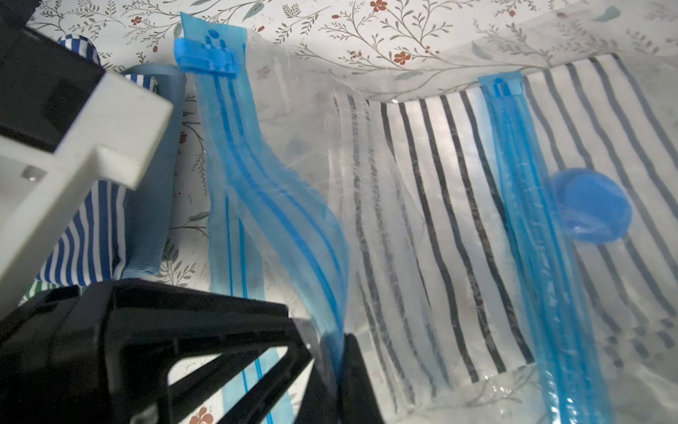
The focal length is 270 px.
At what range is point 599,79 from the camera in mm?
233

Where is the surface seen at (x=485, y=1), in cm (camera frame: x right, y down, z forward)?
(16.2, -21.7, 28.3)

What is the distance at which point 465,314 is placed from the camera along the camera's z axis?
0.186 m

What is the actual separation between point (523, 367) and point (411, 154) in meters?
0.159

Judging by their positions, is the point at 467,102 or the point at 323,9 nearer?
the point at 467,102

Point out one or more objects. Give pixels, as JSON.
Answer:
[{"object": "round blue valve", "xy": [594, 206]}]

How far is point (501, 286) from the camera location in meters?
0.185

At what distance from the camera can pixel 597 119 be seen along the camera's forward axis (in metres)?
0.220

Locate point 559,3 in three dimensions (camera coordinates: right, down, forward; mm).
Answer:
(232, -204, 269)

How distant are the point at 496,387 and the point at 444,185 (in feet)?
0.431

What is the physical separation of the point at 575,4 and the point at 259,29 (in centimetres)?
34.5

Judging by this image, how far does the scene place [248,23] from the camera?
12.66 inches

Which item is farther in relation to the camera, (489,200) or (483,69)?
(483,69)

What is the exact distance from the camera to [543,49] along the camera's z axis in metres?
0.253

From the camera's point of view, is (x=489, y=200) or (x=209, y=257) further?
(x=209, y=257)

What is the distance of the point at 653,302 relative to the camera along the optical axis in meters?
0.171

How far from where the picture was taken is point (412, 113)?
0.244 m

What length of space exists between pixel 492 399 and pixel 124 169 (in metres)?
0.224
